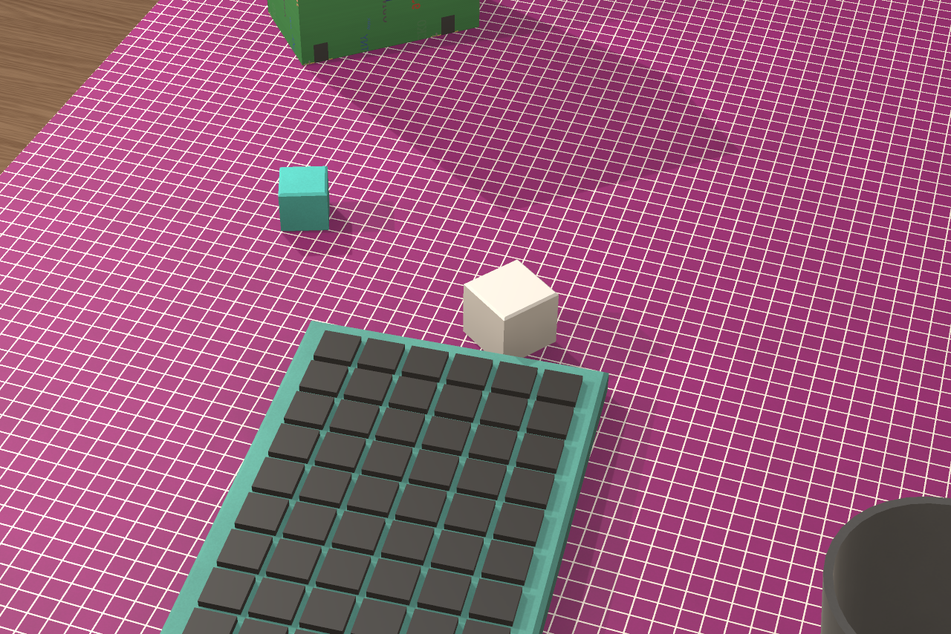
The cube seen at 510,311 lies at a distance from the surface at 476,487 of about 0.090 metres.
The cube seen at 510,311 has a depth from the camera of 0.687 metres.
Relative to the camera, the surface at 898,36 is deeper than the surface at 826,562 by 0.399 metres.
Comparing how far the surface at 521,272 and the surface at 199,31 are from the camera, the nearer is the surface at 521,272.
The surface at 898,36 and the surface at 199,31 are 0.385 metres apart.
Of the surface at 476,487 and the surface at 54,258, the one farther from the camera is the surface at 54,258.
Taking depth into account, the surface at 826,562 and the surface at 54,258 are 0.403 metres apart.
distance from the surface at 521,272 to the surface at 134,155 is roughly 0.226 metres
